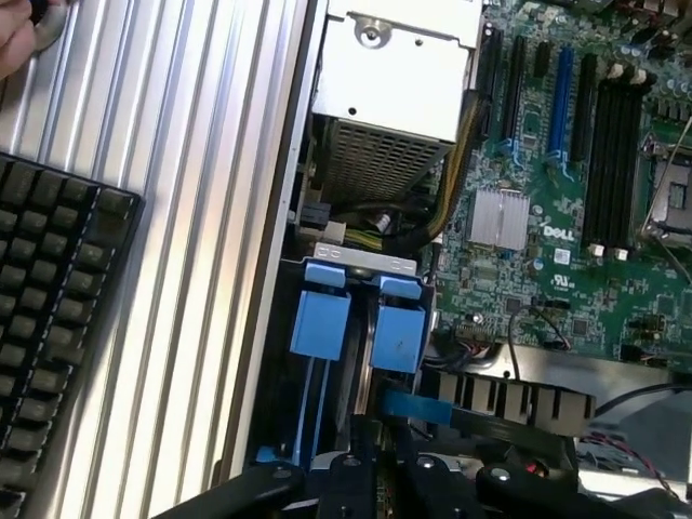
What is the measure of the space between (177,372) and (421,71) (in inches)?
10.51

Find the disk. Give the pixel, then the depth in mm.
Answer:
(399, 336), 177 mm

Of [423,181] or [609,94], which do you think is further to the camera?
[609,94]

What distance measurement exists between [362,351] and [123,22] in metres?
0.324

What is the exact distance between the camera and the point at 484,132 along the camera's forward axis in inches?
12.82

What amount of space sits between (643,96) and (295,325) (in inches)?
14.30

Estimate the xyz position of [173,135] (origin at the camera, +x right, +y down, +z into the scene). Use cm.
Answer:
(-13.3, -10.0, 32.9)

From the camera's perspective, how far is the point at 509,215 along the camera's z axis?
323mm

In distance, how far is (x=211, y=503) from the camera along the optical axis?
0.291 ft

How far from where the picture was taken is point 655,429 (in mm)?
274

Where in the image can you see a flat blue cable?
(416, 402)

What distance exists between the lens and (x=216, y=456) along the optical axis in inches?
12.57

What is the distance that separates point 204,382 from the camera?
0.320 m

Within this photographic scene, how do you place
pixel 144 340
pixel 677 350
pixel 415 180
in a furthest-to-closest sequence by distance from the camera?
pixel 677 350 → pixel 144 340 → pixel 415 180

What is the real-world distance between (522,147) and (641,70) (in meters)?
0.112

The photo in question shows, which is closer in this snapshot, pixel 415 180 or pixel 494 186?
pixel 415 180

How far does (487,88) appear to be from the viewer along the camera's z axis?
0.334 metres

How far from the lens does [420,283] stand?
0.182 metres

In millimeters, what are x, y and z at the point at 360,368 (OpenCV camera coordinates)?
(7, 45, 185)
